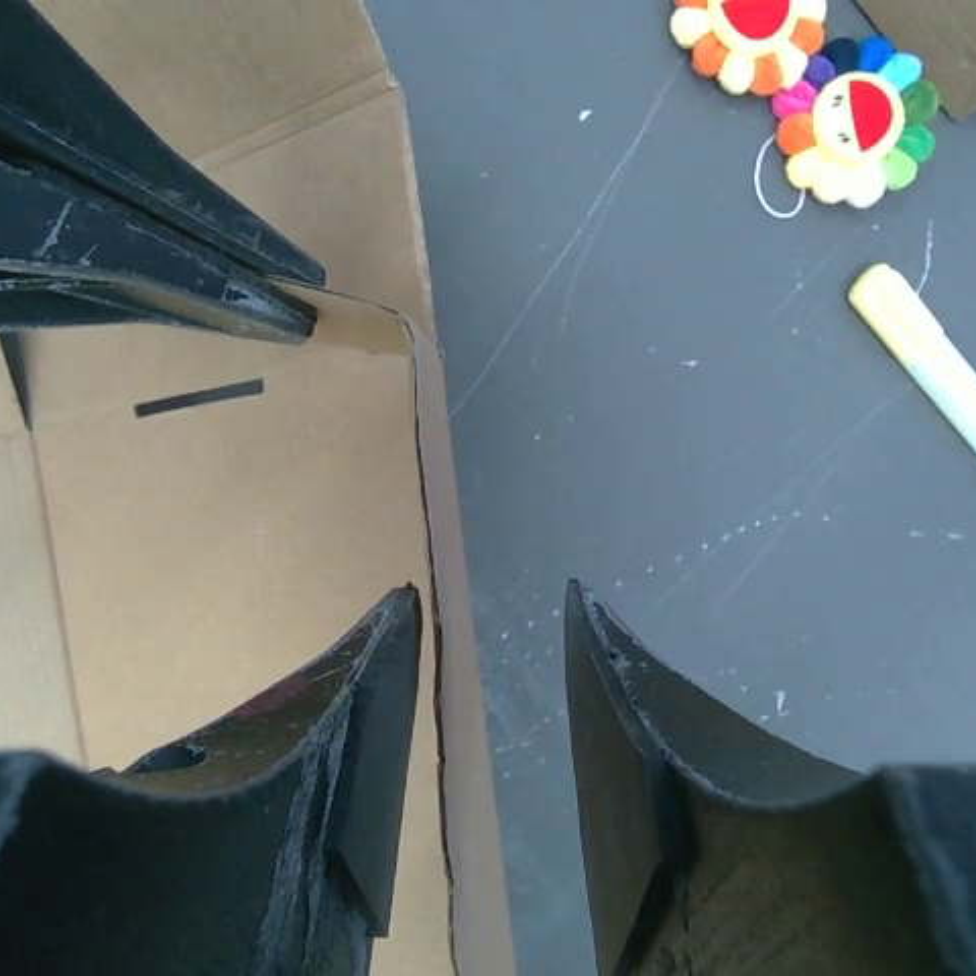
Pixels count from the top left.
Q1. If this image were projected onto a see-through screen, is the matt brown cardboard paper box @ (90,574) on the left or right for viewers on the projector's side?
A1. left

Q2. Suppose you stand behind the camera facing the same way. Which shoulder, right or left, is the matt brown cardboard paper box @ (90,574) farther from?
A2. right

